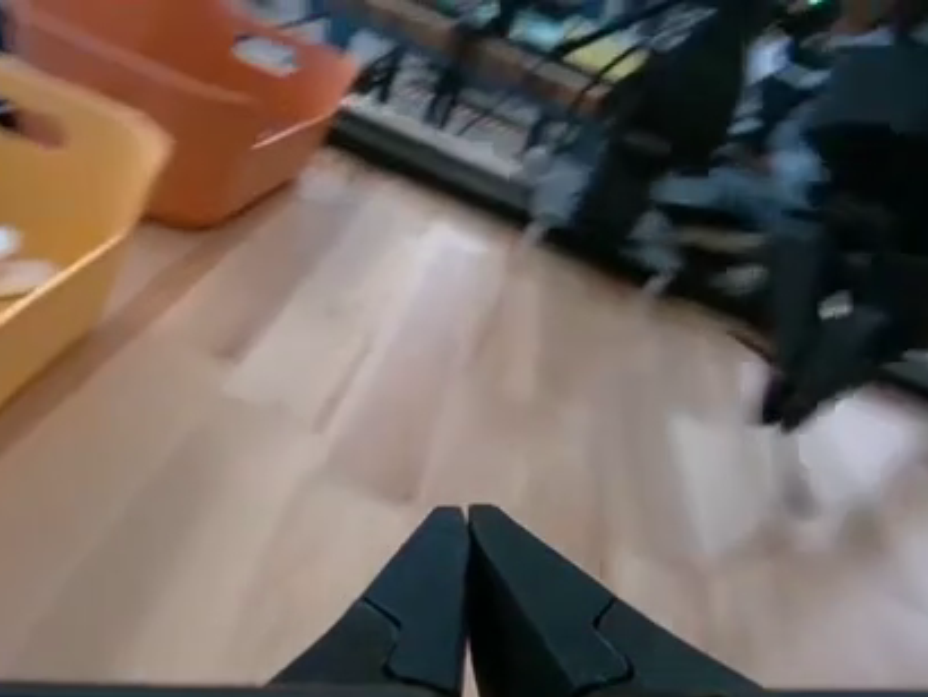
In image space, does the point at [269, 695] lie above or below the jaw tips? Below.
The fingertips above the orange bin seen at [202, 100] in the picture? No.
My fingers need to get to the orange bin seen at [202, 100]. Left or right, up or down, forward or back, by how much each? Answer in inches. Left: 4.3 inches, up: 3.0 inches, forward: 11.1 inches.
